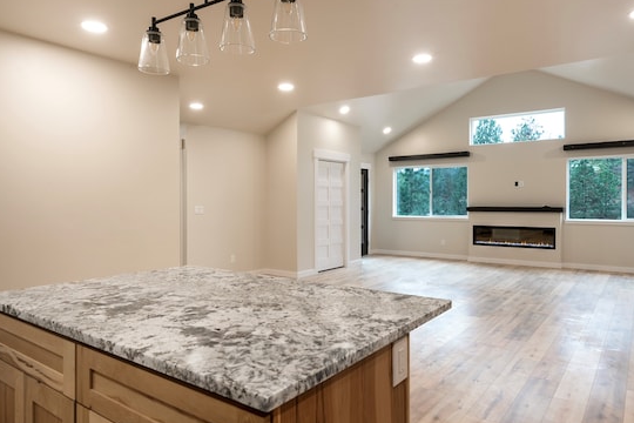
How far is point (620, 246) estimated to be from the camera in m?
7.17

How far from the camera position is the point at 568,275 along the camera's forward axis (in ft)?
22.8

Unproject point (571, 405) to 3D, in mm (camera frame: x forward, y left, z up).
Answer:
(2560, -1554, -1186)

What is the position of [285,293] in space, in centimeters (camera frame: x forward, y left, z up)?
(163, 12, -31)

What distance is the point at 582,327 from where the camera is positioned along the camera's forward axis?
4.11 meters

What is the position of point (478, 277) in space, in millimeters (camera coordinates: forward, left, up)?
(6801, -2636, -1079)

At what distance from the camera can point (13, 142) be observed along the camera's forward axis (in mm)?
2880

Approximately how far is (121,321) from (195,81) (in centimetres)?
356

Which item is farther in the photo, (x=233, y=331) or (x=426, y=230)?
(x=426, y=230)

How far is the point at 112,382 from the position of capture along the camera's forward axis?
3.70ft

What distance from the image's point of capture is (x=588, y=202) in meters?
7.54

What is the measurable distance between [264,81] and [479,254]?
6.06 m

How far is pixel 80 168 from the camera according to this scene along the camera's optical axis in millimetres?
3227

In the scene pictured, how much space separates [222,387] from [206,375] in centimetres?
6

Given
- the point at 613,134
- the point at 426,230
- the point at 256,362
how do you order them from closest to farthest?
the point at 256,362 → the point at 613,134 → the point at 426,230

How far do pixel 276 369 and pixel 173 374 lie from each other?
0.23 metres

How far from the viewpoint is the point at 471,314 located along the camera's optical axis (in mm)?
4615

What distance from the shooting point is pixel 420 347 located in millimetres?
3626

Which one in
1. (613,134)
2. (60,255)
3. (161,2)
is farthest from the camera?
(613,134)

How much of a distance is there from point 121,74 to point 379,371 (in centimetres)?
331

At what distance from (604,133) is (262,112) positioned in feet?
19.6

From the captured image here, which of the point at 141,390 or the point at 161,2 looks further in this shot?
the point at 161,2

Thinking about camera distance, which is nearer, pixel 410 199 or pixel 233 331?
pixel 233 331
